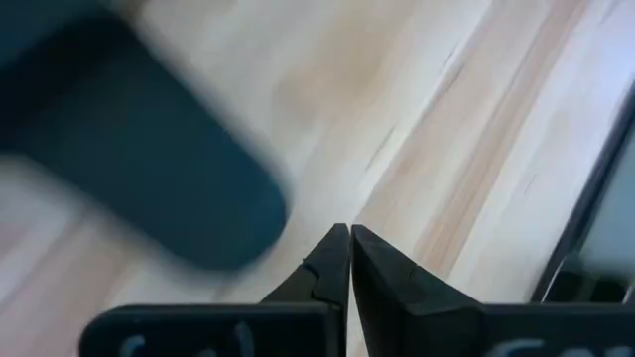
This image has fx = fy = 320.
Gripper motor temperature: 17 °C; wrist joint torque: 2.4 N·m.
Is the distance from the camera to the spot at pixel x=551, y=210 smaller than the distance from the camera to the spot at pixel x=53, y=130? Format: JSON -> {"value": false}
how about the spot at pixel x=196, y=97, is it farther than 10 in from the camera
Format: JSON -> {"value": false}
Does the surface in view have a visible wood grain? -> Yes, it does.
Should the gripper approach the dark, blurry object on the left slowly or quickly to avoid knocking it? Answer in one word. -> Slowly
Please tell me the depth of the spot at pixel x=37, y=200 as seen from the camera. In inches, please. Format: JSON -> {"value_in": 6.6}
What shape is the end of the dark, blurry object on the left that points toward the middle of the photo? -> Blunt with rounded corners
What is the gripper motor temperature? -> 17 °C
